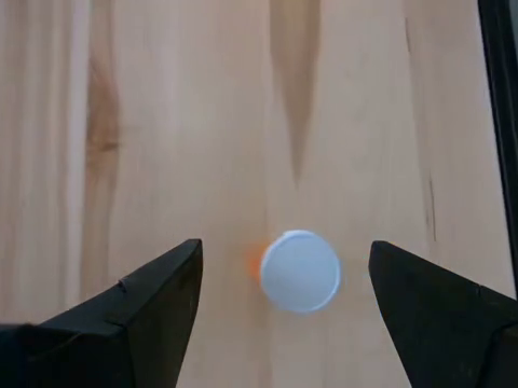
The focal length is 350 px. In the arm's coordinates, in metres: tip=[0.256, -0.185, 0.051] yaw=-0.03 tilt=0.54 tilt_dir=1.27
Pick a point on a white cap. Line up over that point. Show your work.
White cap: at (299, 271)
Where the gripper would land: (289, 257)
Offset right in the picture: about 0.003 m
Offset up in the picture: about -0.004 m
Picture right, in the arm's axes = (cos(yaw), sin(yaw)) = (cos(-0.03), sin(-0.03)) = (1.000, -0.030)
Picture up, in the arm's axes = (-sin(yaw), cos(yaw)) = (0.030, 1.000)
Move = offset right * picture right + offset up * picture up = 0.003 * (1.000, -0.030) + (-0.004) * (0.030, 1.000) = (0.003, -0.004) m
New position = tip + move = (0.256, -0.185) + (0.003, -0.004) = (0.259, -0.189) m
Length of the move = sqrt(0.003^2 + (-0.004)^2) = 0.005 m
Lined up to begin with (within 0.02 m)? 0.005 < 0.02, so yes
